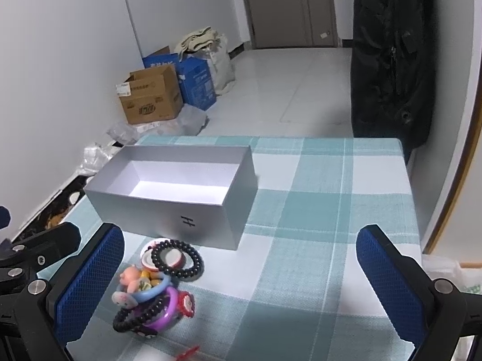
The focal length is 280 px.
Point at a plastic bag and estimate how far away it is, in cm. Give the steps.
Pixel: (190, 120)
Edge pixels: (107, 131), (207, 117)
Span in the image = sqrt((207 - 107)^2 + (131 - 117)^2) = 101 px
Actual span: about 50.5 cm
Depth = focal length * actual span / span in the image = 280 * 50.5 / 101 = 140.0 cm
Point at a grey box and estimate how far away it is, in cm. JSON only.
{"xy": [190, 194], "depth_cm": 34.8}
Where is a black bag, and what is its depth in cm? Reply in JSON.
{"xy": [393, 39], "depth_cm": 38.3}
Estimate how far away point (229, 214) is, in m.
0.245
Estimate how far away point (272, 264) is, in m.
0.239
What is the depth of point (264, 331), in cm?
18.3
